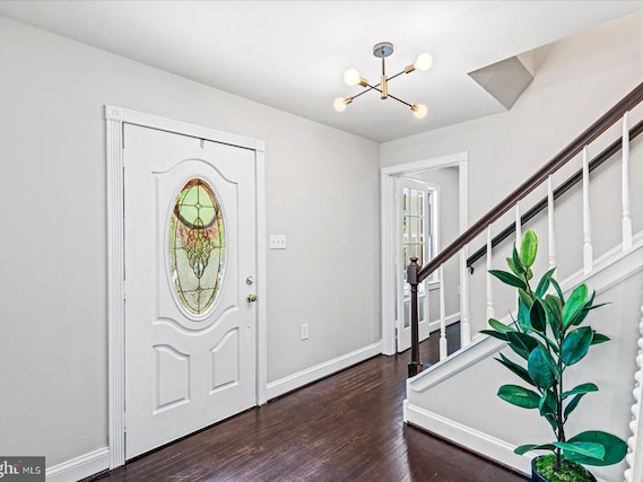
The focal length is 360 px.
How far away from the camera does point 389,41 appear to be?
2.04 meters

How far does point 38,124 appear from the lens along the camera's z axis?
1885mm

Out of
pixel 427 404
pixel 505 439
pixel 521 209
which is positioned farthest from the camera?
pixel 521 209

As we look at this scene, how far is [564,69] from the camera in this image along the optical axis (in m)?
2.78

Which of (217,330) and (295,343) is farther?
(295,343)

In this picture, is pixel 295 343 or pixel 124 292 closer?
pixel 124 292

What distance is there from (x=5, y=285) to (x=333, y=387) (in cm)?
243

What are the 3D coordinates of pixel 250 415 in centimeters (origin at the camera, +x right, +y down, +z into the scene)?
(-53, 132, 272)

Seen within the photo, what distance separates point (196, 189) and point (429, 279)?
3.61m

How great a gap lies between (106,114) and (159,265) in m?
0.94

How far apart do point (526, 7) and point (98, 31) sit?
7.22ft

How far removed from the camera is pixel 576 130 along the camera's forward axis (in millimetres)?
2716

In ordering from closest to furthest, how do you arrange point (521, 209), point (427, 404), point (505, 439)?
point (505, 439), point (427, 404), point (521, 209)

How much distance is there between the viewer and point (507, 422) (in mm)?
2056

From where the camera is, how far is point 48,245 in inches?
75.2

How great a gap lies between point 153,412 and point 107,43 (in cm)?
221

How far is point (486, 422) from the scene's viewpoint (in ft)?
7.05

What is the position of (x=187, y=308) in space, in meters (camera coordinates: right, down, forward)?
(-0.91, 0.46, 2.47)

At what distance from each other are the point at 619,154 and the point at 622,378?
1.49 m

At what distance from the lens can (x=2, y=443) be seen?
69.7 inches

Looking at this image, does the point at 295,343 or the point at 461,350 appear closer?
the point at 461,350

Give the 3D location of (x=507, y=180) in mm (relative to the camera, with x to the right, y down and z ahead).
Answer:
(1618, -529, 3081)

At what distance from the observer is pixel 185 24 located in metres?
1.89
